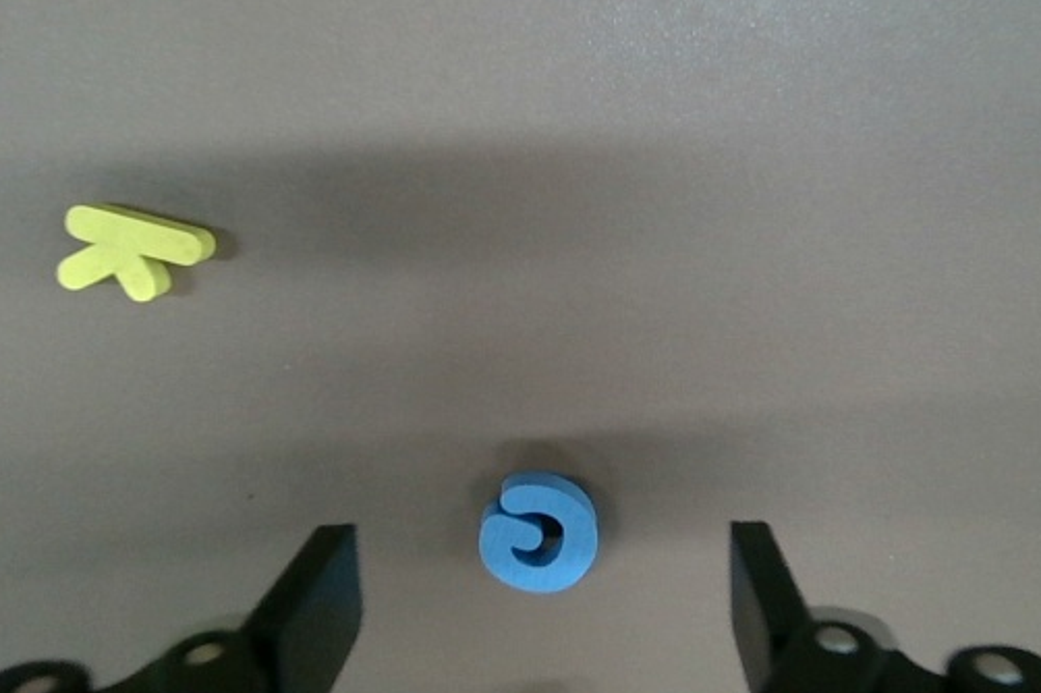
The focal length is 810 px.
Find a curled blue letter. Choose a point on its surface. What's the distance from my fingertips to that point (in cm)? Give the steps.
Where the fingertips would meet: at (542, 555), depth ≈ 16.4 cm
Curled blue letter: at (542, 534), depth ≈ 21.3 cm
Ahead = object depth - fingertip depth = 21.3 - 16.4 = 4.9 cm
Right of the fingertips ≈ -0.3 cm
Down from the fingertips ≈ 1.3 cm
Distance = √(ahead² + right² + down²) = √(4.9² + (-0.3)² + 1.3²) = 5.1 cm
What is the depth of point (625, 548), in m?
0.222
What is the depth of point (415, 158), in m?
0.201
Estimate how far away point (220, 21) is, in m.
0.194
